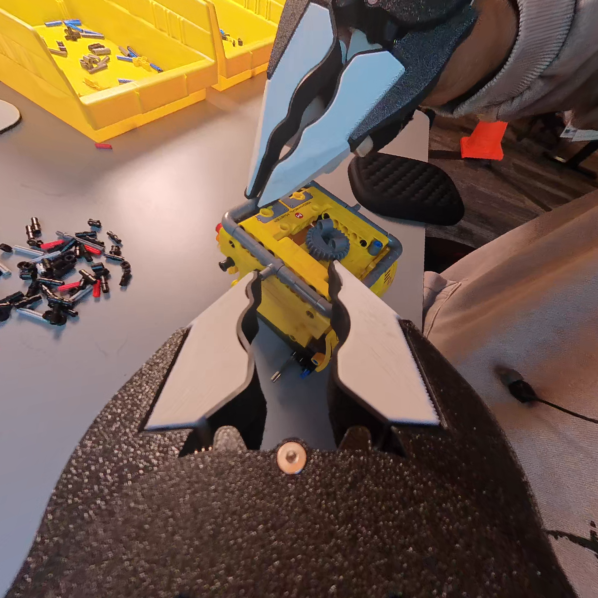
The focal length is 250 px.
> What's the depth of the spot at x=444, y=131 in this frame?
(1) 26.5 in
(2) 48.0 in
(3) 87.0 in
(3)
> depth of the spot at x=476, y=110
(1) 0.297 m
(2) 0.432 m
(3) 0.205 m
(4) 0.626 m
(3)
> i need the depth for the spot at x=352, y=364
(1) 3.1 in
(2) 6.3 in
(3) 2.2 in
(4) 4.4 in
(1)
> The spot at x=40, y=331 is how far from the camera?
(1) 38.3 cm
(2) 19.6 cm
(2)
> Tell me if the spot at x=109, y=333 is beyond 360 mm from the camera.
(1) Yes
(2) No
(2)
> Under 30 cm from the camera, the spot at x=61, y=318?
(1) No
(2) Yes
(2)
